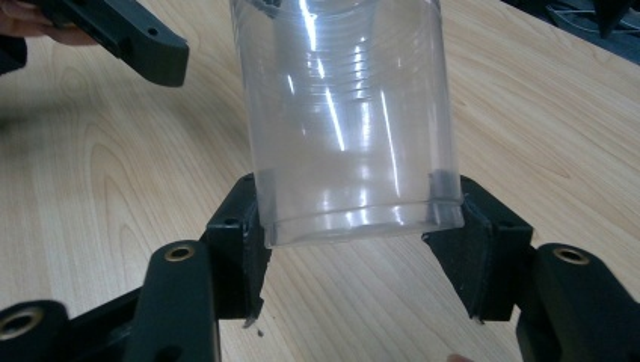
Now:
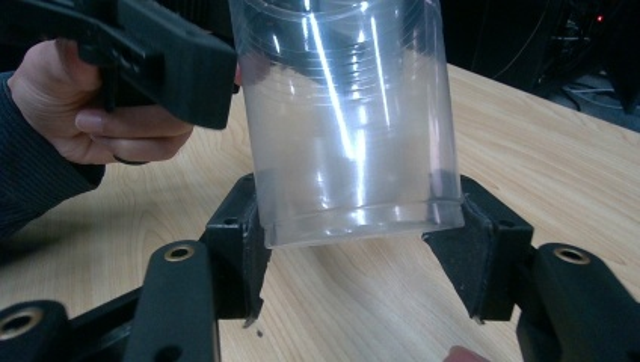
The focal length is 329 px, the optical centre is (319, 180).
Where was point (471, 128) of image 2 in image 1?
[445, 41]
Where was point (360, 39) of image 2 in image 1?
moved
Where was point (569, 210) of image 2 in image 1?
[530, 127]
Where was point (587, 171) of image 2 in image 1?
[553, 89]
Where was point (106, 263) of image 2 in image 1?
[51, 178]
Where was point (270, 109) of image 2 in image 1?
moved
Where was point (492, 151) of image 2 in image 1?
[464, 66]
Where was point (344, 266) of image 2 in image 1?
hidden
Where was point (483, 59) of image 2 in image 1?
out of view
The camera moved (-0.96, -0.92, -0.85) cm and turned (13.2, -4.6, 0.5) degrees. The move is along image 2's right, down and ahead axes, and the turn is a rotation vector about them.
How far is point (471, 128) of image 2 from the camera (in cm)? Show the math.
In image 1: (445, 41)
Lens distortion: small
With the camera's turn undone = (445, 41) rotated by (-13.2, 4.6, -0.5) degrees = (466, 120)
Disparity in y = 120 - 128 = -8 px, too small to triangulate
Depth by eye ≈ 37.4 cm
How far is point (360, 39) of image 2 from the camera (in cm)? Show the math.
In image 1: it moved, so can't triangulate
Depth by eye ≈ 7.3 cm
